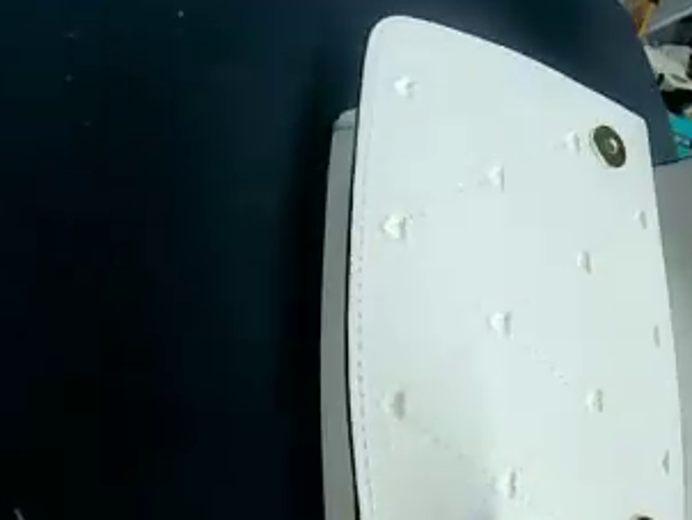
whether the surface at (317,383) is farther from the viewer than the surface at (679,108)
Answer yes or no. No
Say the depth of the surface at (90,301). 13.4 centimetres
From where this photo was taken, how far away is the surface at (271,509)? 14.0 centimetres
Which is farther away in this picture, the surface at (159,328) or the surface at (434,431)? The surface at (159,328)
